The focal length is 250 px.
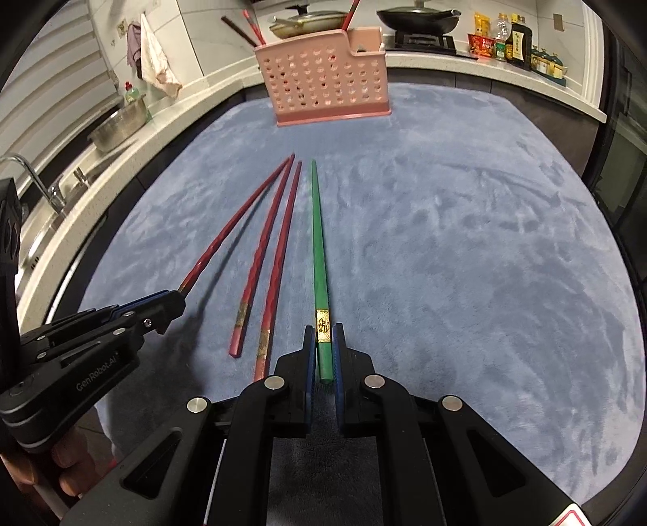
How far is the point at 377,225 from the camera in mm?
198

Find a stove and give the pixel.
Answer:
(421, 42)

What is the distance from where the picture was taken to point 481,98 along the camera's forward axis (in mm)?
347

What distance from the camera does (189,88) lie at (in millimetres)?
634

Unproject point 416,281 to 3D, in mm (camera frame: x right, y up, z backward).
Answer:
(62, -6, -163)

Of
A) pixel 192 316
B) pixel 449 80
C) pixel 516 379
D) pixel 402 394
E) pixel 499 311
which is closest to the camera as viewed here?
pixel 402 394

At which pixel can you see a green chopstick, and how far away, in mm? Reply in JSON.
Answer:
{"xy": [318, 242], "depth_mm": 187}

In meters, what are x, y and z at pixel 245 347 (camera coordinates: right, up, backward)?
(-0.055, -0.051, -0.160)

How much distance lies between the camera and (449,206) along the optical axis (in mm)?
196

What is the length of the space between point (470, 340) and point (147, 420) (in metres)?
0.244

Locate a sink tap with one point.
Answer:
[36,182]

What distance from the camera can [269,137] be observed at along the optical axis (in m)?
0.339

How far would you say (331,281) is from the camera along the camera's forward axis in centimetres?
17.7

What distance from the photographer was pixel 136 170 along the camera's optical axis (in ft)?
1.211

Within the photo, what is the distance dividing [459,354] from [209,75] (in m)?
1.030

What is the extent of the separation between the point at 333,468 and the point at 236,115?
0.622m

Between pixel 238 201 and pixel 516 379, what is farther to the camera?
pixel 238 201

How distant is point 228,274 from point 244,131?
323 mm

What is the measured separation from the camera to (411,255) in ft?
0.578
